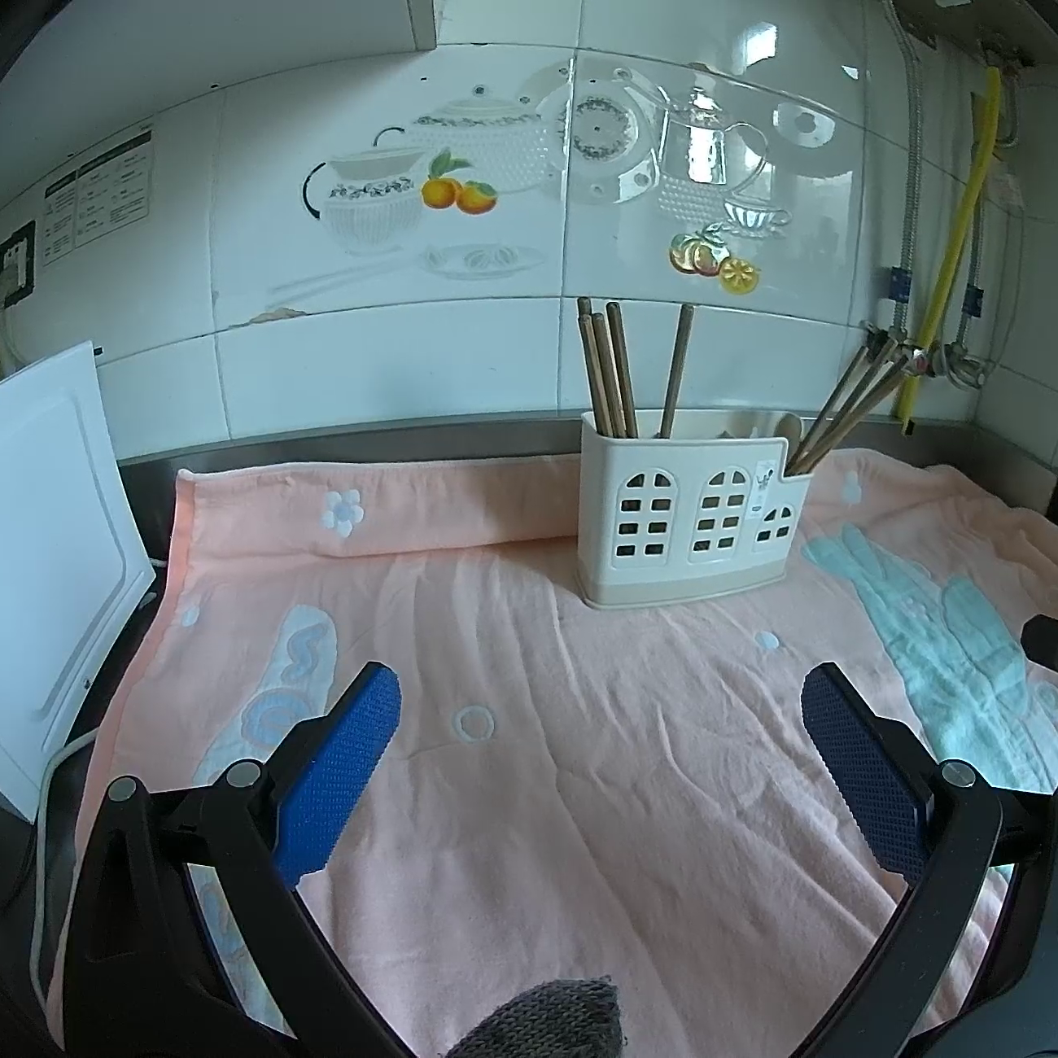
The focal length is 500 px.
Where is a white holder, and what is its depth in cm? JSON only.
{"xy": [697, 512], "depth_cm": 37.1}
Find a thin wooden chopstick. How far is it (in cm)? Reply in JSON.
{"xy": [629, 409], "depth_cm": 31.1}
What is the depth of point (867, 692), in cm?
31.8
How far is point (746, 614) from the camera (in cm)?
39.9
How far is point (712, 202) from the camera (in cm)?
39.7
